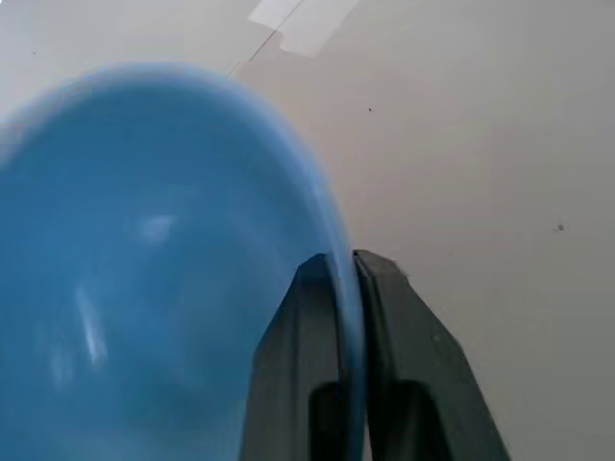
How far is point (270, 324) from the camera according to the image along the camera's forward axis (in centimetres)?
6.9

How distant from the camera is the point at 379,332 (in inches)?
2.55

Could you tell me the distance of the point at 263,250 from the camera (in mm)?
115

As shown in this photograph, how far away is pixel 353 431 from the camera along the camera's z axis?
6.5 centimetres

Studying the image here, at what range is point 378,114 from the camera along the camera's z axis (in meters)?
0.158

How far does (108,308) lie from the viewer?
135 mm

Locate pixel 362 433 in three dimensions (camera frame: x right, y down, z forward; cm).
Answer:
(0.9, 3.4, 6.5)

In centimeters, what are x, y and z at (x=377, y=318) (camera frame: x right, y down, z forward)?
(1.2, 1.5, 6.7)

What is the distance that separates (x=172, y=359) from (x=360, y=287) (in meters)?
0.081

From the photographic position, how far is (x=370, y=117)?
159 mm

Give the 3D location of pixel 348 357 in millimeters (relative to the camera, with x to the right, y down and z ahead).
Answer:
(7, 22, 68)

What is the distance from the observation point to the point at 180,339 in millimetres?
126

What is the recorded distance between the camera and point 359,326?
70mm
